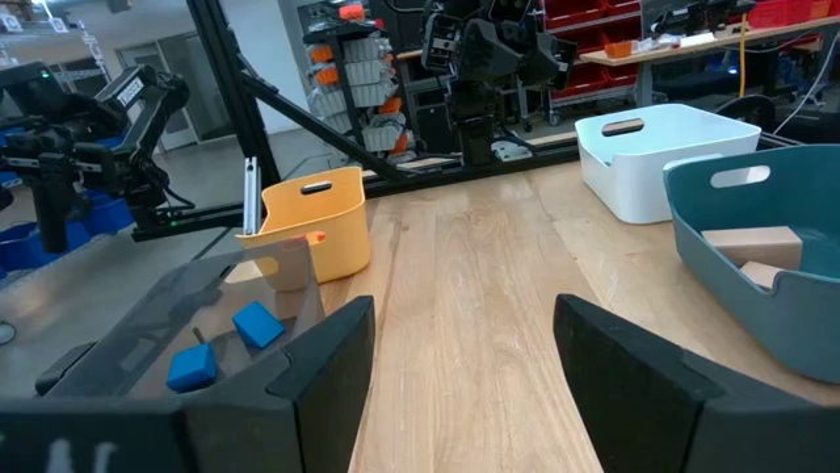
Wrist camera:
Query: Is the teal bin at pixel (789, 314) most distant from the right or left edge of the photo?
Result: left
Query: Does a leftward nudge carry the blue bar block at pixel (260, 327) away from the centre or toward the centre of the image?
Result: away from the centre
